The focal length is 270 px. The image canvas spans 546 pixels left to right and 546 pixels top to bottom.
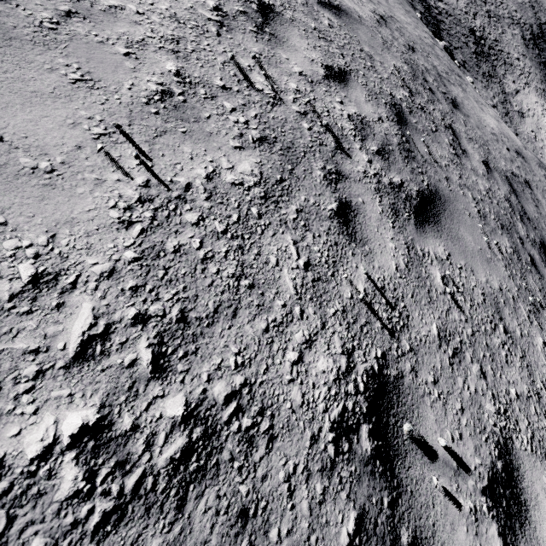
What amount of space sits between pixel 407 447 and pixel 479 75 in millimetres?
50167

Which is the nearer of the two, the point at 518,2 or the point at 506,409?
the point at 506,409

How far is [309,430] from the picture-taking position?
122 cm

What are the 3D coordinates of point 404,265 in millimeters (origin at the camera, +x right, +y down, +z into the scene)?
(1061, -58, 2197)

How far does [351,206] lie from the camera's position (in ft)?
7.18

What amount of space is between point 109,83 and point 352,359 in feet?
6.71

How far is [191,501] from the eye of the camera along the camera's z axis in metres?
0.92

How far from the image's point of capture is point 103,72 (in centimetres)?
153

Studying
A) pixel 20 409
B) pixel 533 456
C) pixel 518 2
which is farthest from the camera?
pixel 518 2

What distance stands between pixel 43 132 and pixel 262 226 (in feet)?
3.58

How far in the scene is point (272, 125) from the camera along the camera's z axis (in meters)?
2.13

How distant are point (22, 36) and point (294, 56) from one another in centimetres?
242

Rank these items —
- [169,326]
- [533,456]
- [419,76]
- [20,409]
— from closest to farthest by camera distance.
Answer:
[20,409] → [169,326] → [533,456] → [419,76]

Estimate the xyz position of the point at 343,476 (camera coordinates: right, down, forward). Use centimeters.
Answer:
(31, 90, 121)

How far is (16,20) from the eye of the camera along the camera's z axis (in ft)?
4.63

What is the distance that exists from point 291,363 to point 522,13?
92.8 meters

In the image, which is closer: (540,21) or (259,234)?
(259,234)

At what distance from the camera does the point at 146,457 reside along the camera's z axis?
908 mm

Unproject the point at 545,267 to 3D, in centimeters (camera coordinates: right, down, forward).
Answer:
(456, -9, 457)

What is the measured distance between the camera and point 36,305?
0.93 metres

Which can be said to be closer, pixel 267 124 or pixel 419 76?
pixel 267 124

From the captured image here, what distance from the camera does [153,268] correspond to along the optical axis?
3.89 feet

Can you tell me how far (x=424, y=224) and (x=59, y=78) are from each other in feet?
9.64
